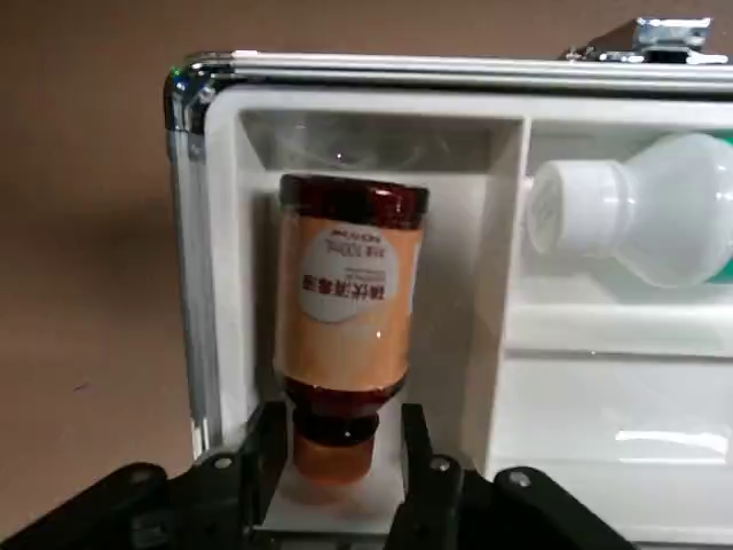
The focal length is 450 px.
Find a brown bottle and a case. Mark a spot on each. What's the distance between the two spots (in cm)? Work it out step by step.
Brown bottle: pixel (349, 232), depth ≈ 11.0 cm
Case: pixel (581, 372), depth ≈ 17.3 cm
Difference in the image plane ≈ 10.0 cm
Depth difference = 17.3 - 11.0 = 6.3 cm
Distance = sqrt(difference in the image plane^2 + depth difference^2) = sqrt(10.0^2 + 6.3^2) = 11.8 cm
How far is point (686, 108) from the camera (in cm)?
11.5
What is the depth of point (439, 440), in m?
0.175
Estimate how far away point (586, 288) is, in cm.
16.1
